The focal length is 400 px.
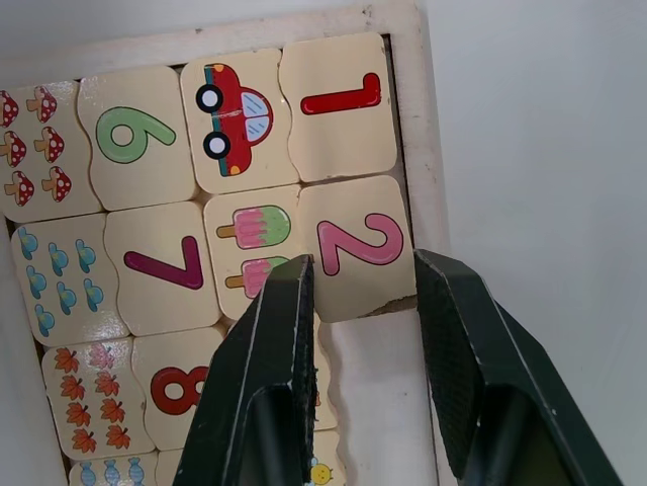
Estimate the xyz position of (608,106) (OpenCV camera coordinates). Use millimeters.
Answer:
(77, -36, 103)

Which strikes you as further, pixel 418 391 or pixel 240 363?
pixel 418 391

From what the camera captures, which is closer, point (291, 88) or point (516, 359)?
point (516, 359)

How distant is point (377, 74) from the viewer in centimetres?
9.9

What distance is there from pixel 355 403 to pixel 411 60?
96mm

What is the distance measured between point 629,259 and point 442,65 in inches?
2.98

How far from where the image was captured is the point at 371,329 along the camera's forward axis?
110 mm

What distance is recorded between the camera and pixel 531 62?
10.2 centimetres

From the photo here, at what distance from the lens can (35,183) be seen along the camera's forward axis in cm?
10.6

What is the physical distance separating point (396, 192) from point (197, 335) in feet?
0.222

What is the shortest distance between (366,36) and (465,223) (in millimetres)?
55

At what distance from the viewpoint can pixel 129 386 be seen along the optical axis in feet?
0.375

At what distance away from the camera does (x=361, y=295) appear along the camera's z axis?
0.334ft

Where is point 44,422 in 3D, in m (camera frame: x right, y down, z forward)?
(-0.085, 0.055, 0.120)

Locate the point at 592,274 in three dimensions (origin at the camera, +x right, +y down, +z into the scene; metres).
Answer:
(0.077, 0.009, 0.110)

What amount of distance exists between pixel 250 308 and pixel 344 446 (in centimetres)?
6.6

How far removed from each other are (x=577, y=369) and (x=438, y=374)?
0.199 ft

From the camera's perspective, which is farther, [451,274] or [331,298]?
[331,298]

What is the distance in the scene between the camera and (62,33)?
10.3 centimetres

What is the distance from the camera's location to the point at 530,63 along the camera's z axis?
0.102 meters

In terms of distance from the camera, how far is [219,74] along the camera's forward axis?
0.329 feet
